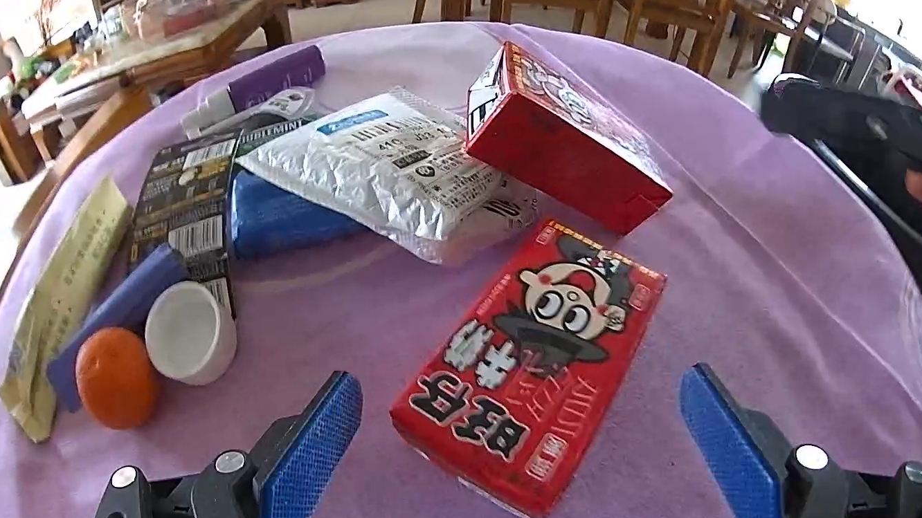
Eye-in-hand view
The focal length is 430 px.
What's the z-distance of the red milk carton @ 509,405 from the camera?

0.104 m.

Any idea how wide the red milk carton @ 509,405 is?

The red milk carton @ 509,405: about 0.046 m.

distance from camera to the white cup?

Estimated at 0.123 m.

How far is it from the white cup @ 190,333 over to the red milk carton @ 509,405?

It's about 0.122 m.

